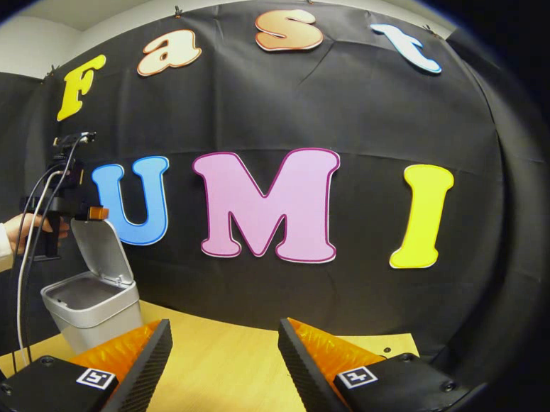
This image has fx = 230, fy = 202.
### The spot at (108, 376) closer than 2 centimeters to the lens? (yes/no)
no

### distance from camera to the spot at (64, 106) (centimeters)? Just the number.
60.2

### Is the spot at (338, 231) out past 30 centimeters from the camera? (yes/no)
yes

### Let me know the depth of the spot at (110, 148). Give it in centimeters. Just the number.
60.1

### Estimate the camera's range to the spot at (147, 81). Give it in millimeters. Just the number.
563

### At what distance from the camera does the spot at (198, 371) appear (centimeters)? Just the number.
41.6

